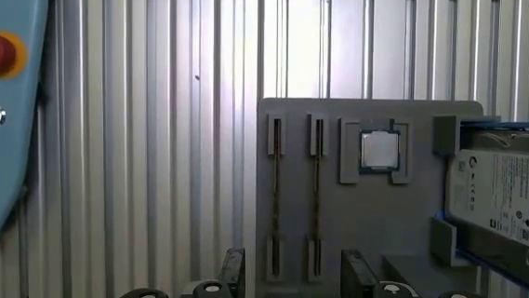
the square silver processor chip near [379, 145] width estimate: 33 mm.
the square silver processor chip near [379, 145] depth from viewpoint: 323 mm.
